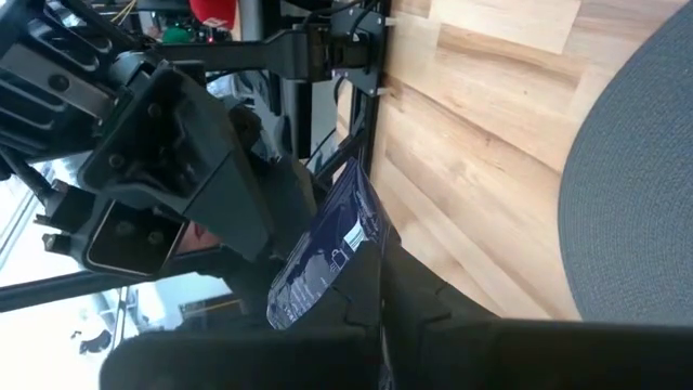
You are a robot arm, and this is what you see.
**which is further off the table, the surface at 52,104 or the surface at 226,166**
The surface at 52,104

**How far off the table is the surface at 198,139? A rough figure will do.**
299 millimeters

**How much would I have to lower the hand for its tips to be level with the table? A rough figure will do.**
253 millimeters

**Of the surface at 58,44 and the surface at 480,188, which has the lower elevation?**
The surface at 480,188

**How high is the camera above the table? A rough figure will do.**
298 millimeters

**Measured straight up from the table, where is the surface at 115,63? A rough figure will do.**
327 millimeters

